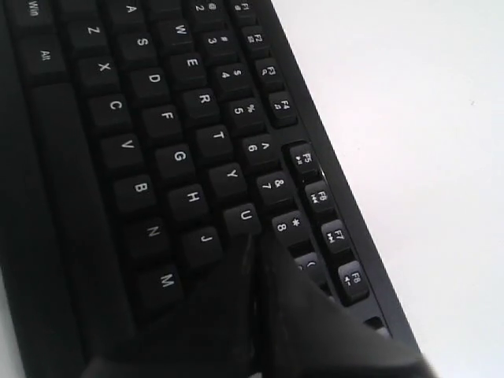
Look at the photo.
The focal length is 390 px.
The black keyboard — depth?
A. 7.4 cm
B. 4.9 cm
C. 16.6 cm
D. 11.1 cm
C.
